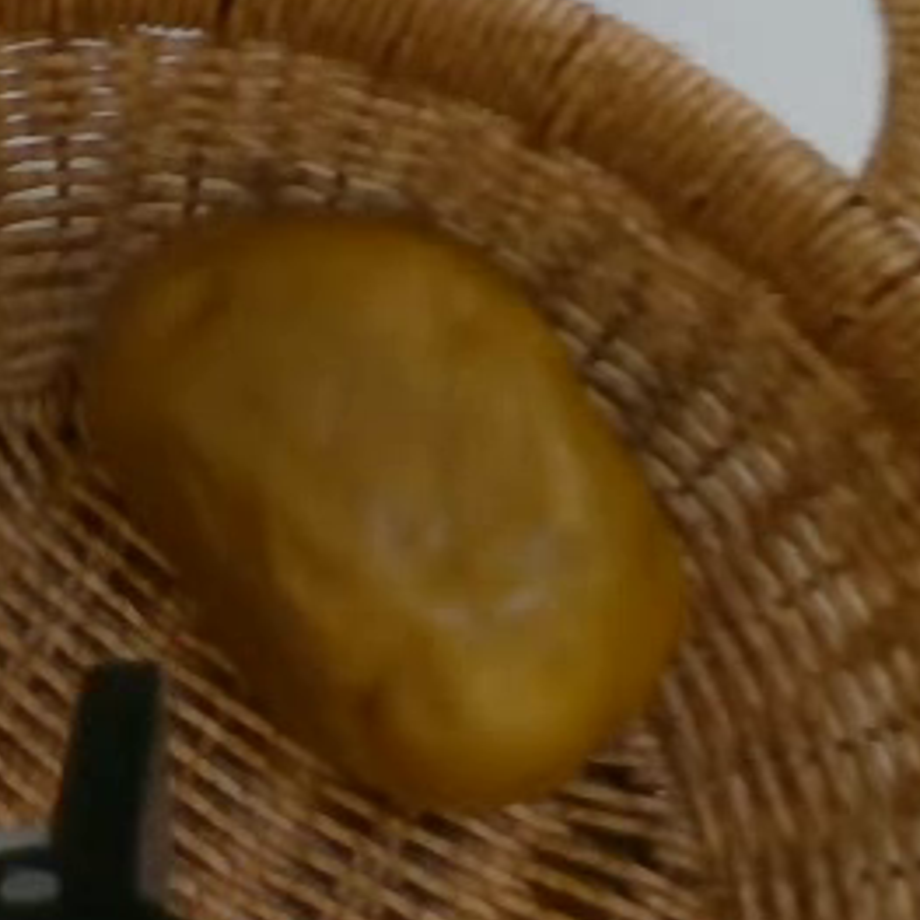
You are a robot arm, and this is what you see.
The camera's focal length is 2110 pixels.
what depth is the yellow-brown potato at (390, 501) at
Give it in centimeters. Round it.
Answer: around 27 cm
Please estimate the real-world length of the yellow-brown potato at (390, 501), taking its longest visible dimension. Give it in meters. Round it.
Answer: around 0.09 m
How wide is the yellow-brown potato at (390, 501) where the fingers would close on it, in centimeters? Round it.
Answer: around 6 cm
